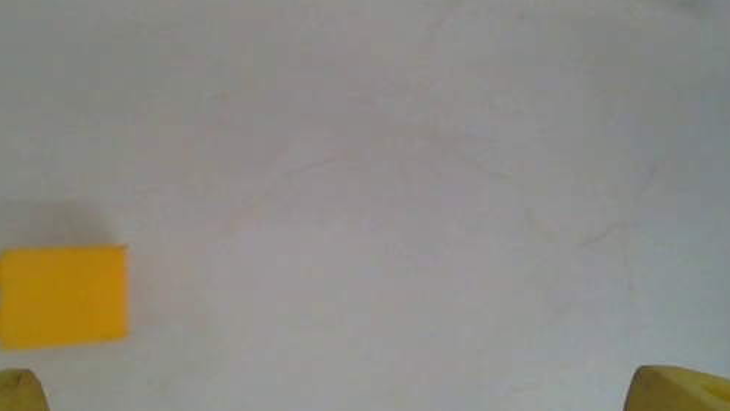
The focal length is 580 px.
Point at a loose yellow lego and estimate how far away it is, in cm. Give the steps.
Position in the image: (56, 295)
Opposite edges: (53, 248), (57, 347)
Size in pixels = sqrt((57 - 53)^2 + (347 - 248)^2) = 99 px
True size ≈ 3.1 cm
Depth = focal length * true size / size in pixels = 580 * 3.1 / 99 = 18.2 cm
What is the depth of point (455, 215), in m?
0.29
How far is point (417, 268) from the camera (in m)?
0.27
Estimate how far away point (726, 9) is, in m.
0.40
